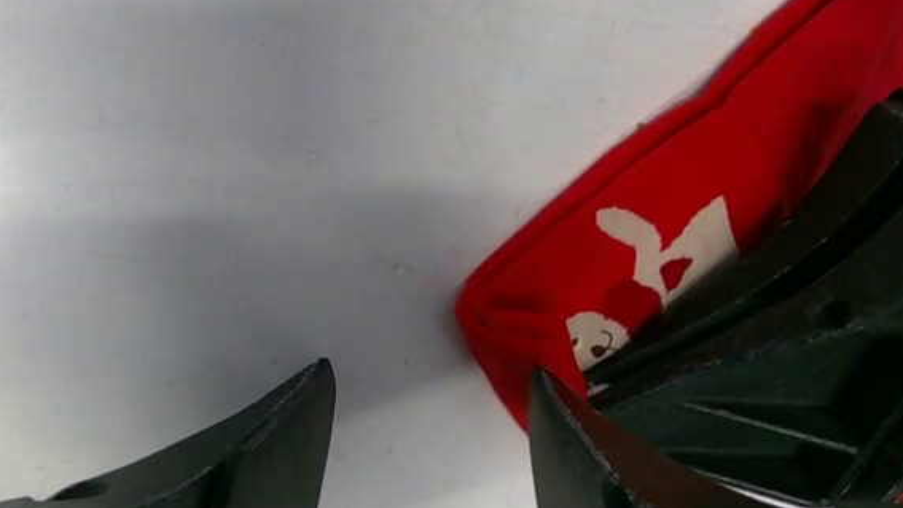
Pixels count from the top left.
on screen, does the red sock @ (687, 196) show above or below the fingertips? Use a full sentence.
In the image, the red sock @ (687, 196) is above the fingertips.
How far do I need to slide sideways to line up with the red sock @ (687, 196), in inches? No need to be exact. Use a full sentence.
The side-to-side move that centers the gripper on the red sock @ (687, 196) is 3 inches right.
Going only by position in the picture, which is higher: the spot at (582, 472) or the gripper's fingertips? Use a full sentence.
In the picture, the gripper's fingertips appear higher than the spot at (582, 472).
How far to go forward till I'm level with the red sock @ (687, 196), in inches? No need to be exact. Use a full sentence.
Ignoring sideways offset, the red sock @ (687, 196) is ahead of the fingertips along the approach axis by 2 inches.
